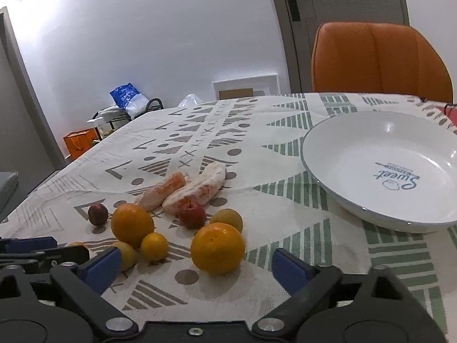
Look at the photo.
How wide should I open the fingers to get around the medium orange? -> 0.038 metres.
The empty white plate or the medium orange, which one's closer? -> The medium orange.
